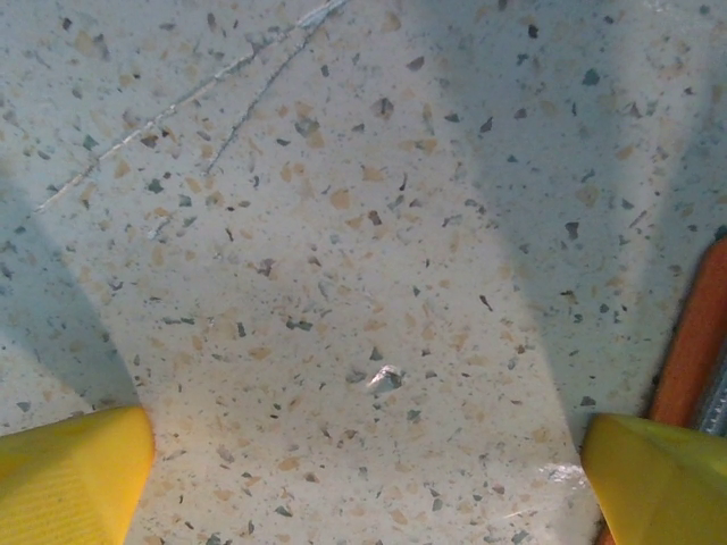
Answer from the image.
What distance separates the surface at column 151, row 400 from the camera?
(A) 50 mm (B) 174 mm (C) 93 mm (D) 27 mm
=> C
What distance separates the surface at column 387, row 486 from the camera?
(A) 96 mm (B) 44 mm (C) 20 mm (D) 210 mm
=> A
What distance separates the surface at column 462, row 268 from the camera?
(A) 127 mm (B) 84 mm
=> B
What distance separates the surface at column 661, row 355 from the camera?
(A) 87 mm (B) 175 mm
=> A
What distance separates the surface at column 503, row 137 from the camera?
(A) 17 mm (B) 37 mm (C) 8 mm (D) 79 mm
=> D
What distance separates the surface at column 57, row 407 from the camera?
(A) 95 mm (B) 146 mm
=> A
